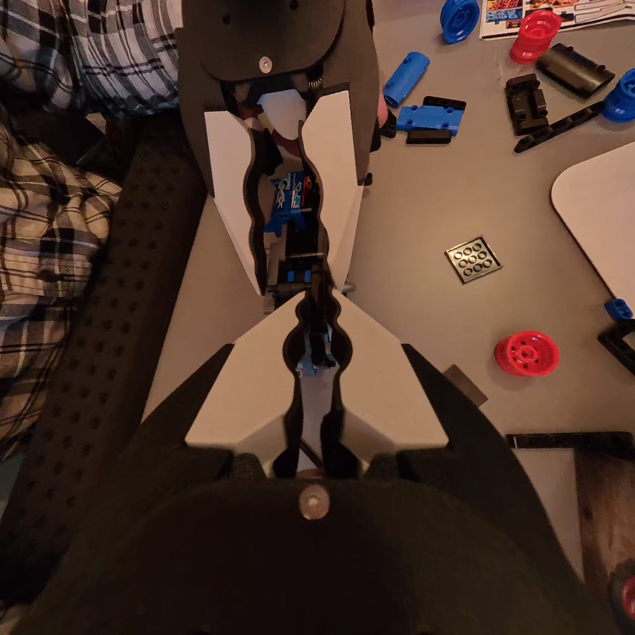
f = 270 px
How far is pixel (31, 89) from where the picture was taken in inches?
Answer: 9.9
How far off is pixel (516, 384) from whoever took this picture in inches?
Answer: 7.7
Is pixel (180, 297) at a shallower depth than pixel (473, 291)? Yes or no?
Answer: No
camera to pixel (424, 8) distance pls
Measure in inches.
Answer: 11.4
How far is it from pixel (424, 8) over to pixel (31, 89) in inches?
Answer: 16.0
What distance is pixel (489, 245) from the camera at in inches?
Answer: 8.7
Give an estimate of the distance between pixel (180, 297) and pixel (473, 291). Measure in inches.
Answer: 10.7
Say how far pixel (489, 245) is from pixel (516, 384). Measure in inches.
Answer: 4.4
